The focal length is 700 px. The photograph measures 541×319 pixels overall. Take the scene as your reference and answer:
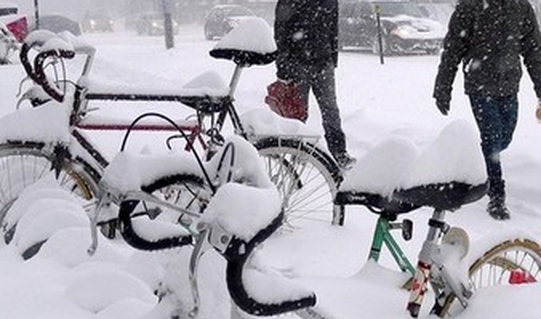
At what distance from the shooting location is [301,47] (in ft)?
19.2

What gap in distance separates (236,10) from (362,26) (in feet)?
43.1

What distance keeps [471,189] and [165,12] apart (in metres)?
21.3

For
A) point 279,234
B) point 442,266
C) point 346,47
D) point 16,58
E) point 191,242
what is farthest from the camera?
point 346,47

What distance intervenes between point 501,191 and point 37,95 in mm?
3505

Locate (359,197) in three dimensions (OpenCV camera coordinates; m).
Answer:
(0.33, 0.14, 2.61)

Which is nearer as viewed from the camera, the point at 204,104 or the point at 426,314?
the point at 426,314

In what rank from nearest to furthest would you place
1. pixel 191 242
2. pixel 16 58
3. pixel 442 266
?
1. pixel 191 242
2. pixel 442 266
3. pixel 16 58

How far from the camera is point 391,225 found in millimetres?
2738

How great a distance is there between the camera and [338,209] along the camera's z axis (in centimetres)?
505

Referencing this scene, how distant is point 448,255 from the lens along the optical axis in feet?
8.53

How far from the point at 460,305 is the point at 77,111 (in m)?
2.47

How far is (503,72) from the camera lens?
16.8 ft

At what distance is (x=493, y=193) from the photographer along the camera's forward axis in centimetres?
553

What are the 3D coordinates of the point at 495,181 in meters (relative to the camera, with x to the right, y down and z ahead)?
(1.79, 0.18, 5.49)

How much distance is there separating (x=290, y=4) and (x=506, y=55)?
1832 millimetres

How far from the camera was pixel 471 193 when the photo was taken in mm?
2390

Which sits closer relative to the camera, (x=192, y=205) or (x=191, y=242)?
(x=191, y=242)

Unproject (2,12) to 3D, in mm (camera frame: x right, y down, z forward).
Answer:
(-5438, -3008, 14686)

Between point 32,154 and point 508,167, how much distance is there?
14.4 feet

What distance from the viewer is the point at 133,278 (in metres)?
2.75

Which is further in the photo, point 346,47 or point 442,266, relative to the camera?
point 346,47

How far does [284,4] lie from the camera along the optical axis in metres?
5.88
